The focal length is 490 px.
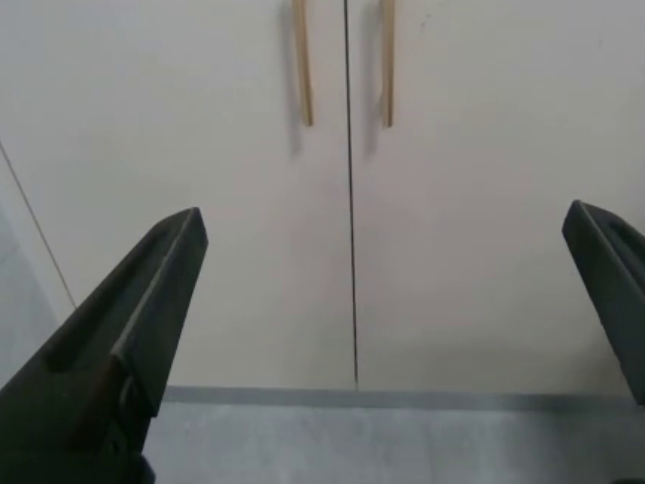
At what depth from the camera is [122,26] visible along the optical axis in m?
0.469

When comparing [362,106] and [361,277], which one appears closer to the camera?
[362,106]

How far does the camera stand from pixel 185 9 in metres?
0.454

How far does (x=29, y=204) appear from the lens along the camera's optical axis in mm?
600

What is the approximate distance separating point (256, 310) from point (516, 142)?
39.2 cm

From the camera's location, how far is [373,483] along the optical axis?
2.450ft

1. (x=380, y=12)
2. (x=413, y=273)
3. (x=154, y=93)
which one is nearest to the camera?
(x=380, y=12)

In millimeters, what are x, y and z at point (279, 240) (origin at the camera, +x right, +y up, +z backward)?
(-52, 2, -598)

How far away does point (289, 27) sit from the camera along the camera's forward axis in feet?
1.490

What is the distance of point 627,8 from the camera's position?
16.30 inches

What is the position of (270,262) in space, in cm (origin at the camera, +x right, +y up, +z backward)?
(-6.5, -2.7, -61.9)

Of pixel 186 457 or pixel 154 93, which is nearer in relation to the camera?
pixel 154 93

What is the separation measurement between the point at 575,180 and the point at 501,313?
0.678ft

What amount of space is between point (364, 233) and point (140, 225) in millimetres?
272

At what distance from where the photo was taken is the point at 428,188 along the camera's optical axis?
538 millimetres

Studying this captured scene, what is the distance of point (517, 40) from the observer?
1.444 feet

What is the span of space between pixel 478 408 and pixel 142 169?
0.654 meters

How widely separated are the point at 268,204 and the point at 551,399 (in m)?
0.598

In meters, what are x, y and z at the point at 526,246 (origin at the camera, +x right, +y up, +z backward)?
(0.248, -0.006, -0.571)

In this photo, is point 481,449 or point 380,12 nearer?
point 380,12

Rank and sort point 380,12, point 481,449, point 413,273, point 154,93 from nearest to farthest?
point 380,12
point 154,93
point 413,273
point 481,449

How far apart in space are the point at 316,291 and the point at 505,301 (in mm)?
250

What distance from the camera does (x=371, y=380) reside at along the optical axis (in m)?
0.736
